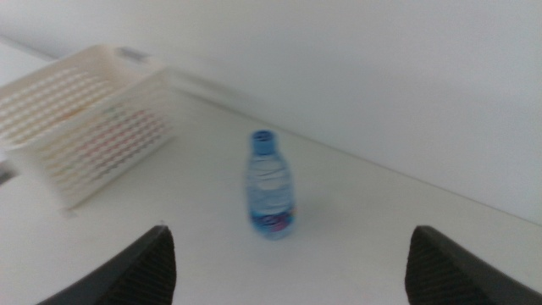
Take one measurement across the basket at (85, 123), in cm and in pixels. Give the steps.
True size ≈ 21.8 cm
Edge pixels: (61, 60), (116, 176)
Size in pixels = √((116 - 61)² + (176 - 60)²) = 128 px
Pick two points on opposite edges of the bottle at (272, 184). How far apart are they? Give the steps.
True size ≈ 5.7 cm
Edge pixels: (246, 187), (291, 182)
Size in pixels = √((291 - 246)² + (187 - 182)²) = 45 px
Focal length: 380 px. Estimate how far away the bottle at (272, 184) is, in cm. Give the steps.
Depth = focal length × true size / size in pixels = 380 × 5.7 / 45 = 48.1 cm
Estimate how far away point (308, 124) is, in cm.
68.3
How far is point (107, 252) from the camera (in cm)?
52.8
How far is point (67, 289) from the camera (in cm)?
8.1
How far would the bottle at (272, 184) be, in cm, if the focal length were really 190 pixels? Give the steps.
Depth = focal length × true size / size in pixels = 190 × 5.7 / 45 = 24.1 cm
